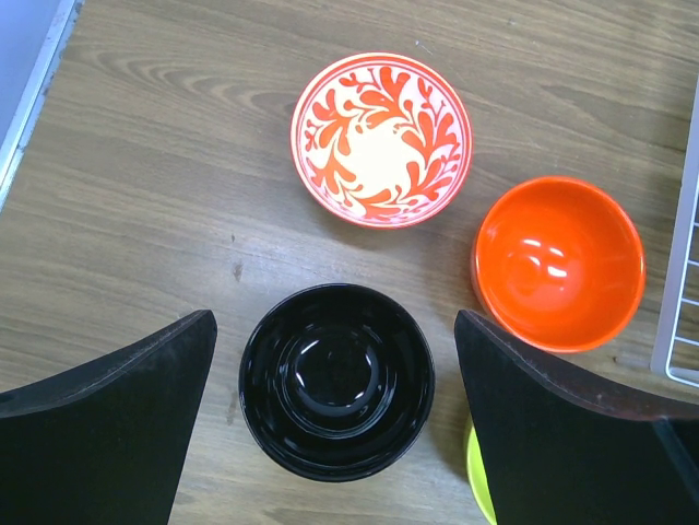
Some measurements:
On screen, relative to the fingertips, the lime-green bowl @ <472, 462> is lower.
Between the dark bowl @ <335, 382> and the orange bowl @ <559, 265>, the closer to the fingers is the dark bowl.
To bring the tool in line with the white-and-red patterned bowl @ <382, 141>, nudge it right.
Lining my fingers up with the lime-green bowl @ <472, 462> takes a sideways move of 7.9 cm to the right.
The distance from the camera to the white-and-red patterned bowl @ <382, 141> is 30.8 cm.
